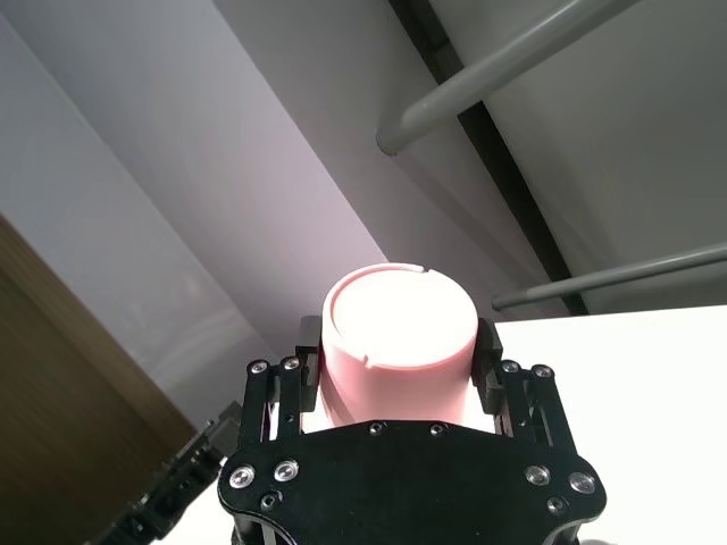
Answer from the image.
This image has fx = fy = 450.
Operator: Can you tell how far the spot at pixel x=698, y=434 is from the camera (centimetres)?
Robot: 26.8 cm
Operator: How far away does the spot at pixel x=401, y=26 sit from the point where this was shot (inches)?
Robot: 32.8 in
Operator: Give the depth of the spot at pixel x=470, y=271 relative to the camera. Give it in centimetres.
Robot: 80.7 cm
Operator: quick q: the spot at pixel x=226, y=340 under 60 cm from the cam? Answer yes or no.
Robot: no
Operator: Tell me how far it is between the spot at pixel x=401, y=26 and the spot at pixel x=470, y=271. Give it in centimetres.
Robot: 47.7 cm
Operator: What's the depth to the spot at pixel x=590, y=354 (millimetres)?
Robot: 380 mm
